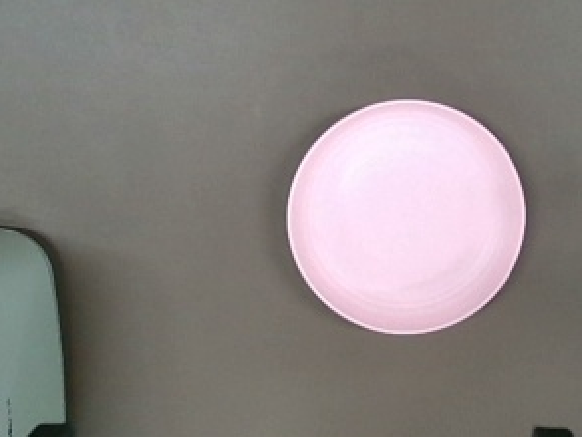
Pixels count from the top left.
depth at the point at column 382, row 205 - 658 mm.
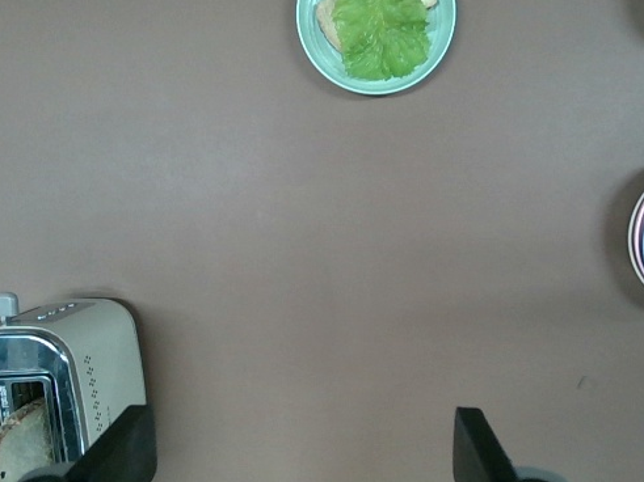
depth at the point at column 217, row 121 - 680 mm.
